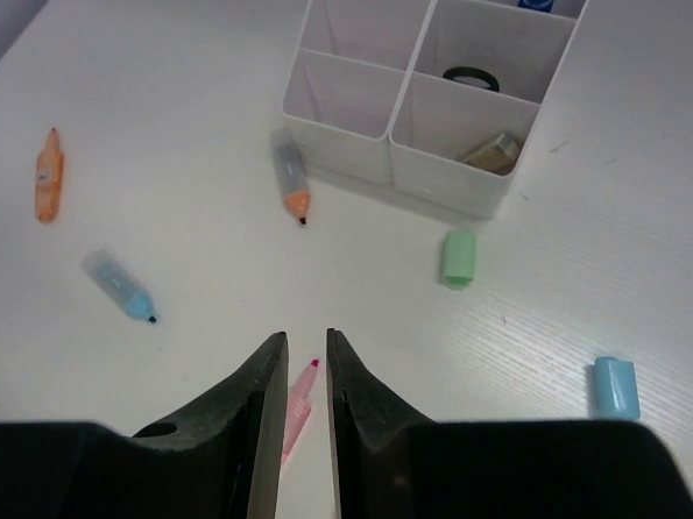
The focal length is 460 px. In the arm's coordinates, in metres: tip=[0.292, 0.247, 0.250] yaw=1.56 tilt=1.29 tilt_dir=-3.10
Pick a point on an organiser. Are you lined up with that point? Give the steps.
Organiser: pixel (373, 115)
Where the gripper would land if lowered vertically: (376, 421)
Error right in the image ≈ 0.017 m
Error up in the image ≈ 0.246 m
Image right, in the arm's axes = (cos(yaw), sin(yaw)) = (cos(1.56), sin(1.56)) = (0.011, 1.000)
Image up, in the arm's axes = (-sin(yaw), cos(yaw)) = (-1.000, 0.011)
Move = error right · image right + error up · image up = 0.017 · (0.011, 1.000) + 0.246 · (-1.000, 0.011) = (-0.246, 0.020) m
Target = tip + move = (0.292, 0.247) + (-0.246, 0.020) = (0.046, 0.267) m
Distance to move = √((-0.246)² + 0.020²) = 0.247 m
Lined up (within 0.02 m)? 0.247 ≥ 0.02, so no
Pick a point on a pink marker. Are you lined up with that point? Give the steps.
Pink marker: pixel (298, 406)
Where the gripper would land if lowered vertically: (376, 421)
Error right in the image ≈ -0.059 m
Error up in the image ≈ 0.013 m
Image right, in the arm's axes = (cos(yaw), sin(yaw)) = (cos(1.56), sin(1.56)) = (0.011, 1.000)
Image up, in the arm's axes = (-sin(yaw), cos(yaw)) = (-1.000, 0.011)
Move = error right · image right + error up · image up = -0.059 · (0.011, 1.000) + 0.013 · (-1.000, 0.011) = (-0.014, -0.059) m
Target = tip + move = (0.292, 0.247) + (-0.014, -0.059) = (0.278, 0.188) m
Distance to move = √((-0.014)² + (-0.059)²) = 0.061 m
Lined up (within 0.02 m)? 0.061 ≥ 0.02, so no
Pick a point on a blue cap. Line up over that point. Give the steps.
Blue cap: pixel (616, 395)
Where the gripper would land if lowered vertically: (376, 421)
Error right in the image ≈ 0.164 m
Error up in the image ≈ 0.009 m
Image right, in the arm's axes = (cos(yaw), sin(yaw)) = (cos(1.56), sin(1.56)) = (0.011, 1.000)
Image up, in the arm's axes = (-sin(yaw), cos(yaw)) = (-1.000, 0.011)
Move = error right · image right + error up · image up = 0.164 · (0.011, 1.000) + 0.009 · (-1.000, 0.011) = (-0.007, 0.164) m
Target = tip + move = (0.292, 0.247) + (-0.007, 0.164) = (0.285, 0.411) m
Distance to move = √((-0.007)² + 0.164²) = 0.164 m
Lined up already (within 0.02 m)? 0.164 ≥ 0.02, so no
